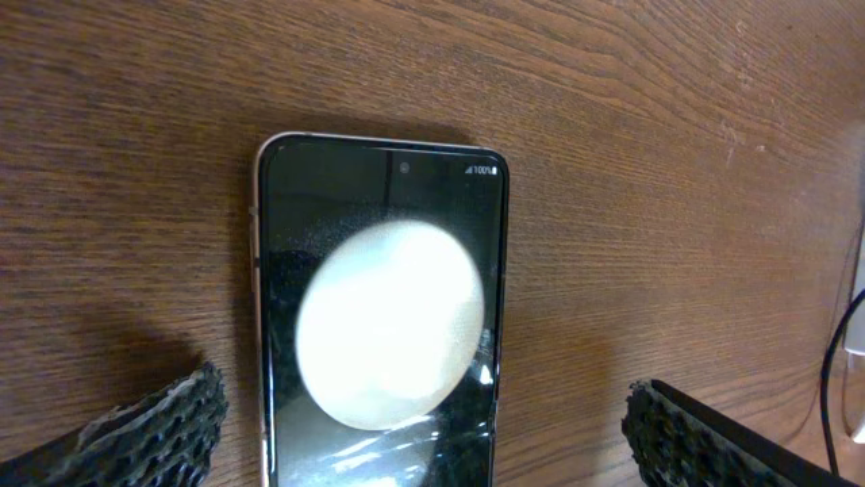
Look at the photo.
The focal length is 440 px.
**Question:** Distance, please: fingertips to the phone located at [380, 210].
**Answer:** About 46 millimeters.

